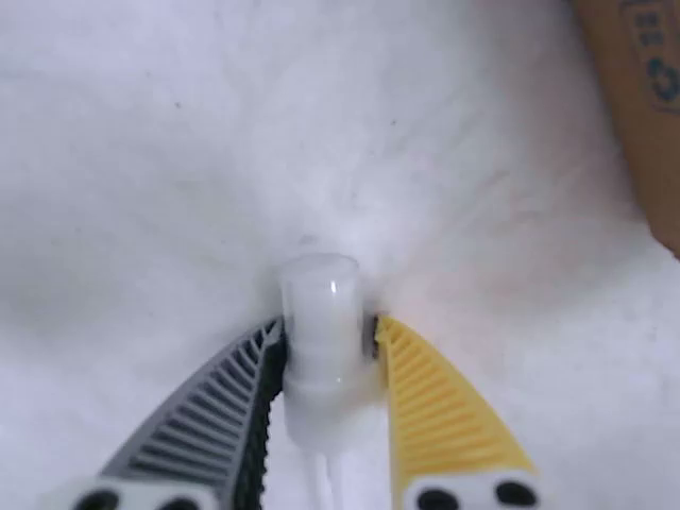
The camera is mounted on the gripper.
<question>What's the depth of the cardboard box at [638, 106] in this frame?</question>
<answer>9.4 centimeters.</answer>
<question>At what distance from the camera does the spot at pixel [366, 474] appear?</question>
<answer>13.8 centimeters.</answer>
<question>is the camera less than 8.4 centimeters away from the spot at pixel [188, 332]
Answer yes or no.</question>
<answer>No.</answer>
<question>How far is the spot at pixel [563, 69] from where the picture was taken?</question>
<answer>10.4 centimeters.</answer>
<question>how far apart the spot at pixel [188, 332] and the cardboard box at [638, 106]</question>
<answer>11.1 centimeters.</answer>
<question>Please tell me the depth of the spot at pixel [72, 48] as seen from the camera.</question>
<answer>9.9 centimeters.</answer>
